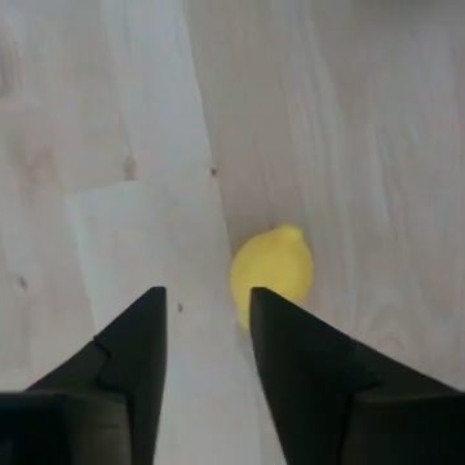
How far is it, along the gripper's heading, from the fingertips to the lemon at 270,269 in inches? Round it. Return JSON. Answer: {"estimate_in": 4}
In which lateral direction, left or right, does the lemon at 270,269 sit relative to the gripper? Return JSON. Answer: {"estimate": "right"}
